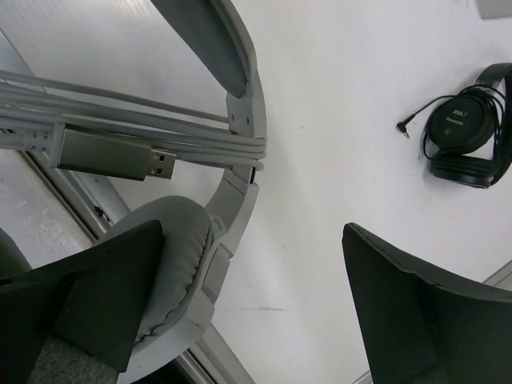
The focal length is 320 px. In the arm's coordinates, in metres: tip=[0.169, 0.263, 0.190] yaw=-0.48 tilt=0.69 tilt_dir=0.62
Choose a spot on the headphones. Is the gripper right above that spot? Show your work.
Headphones: pixel (475, 115)
Where the gripper would land: (235, 212)
Offset right in the picture: about 0.310 m
Offset up in the picture: about 0.048 m
Picture right, in the arm's axes = (cos(yaw), sin(yaw)) = (cos(-0.48), sin(-0.48)) = (0.887, -0.462)
Picture up, in the arm's axes = (-sin(yaw), cos(yaw)) = (0.462, 0.887)
Move = offset right * picture right + offset up * picture up = 0.310 * (0.887, -0.462) + 0.048 * (0.462, 0.887) = (0.297, -0.101) m
New position = tip + move = (0.169, 0.263) + (0.297, -0.101) = (0.466, 0.162) m
Distance to move = sqrt(0.297^2 + (-0.101)^2) = 0.314 m
Lined up (within 0.02 m)? 0.314 >= 0.02, so no
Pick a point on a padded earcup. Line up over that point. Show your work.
Padded earcup: pixel (184, 219)
Where the gripper would land: (235, 212)
Offset right in the picture: about -0.028 m
Offset up in the picture: about 0.002 m
Picture right, in the arm's axes = (cos(yaw), sin(yaw)) = (cos(-0.48), sin(-0.48)) = (0.887, -0.462)
Picture up, in the arm's axes = (-sin(yaw), cos(yaw)) = (0.462, 0.887)
Move = offset right * picture right + offset up * picture up = -0.028 * (0.887, -0.462) + 0.002 * (0.462, 0.887) = (-0.024, 0.015) m
New position = tip + move = (0.169, 0.263) + (-0.024, 0.015) = (0.145, 0.278) m
Distance to move = sqrt((-0.024)^2 + 0.015^2) = 0.028 m
Lined up already (within 0.02 m)? 0.028 >= 0.02, so no
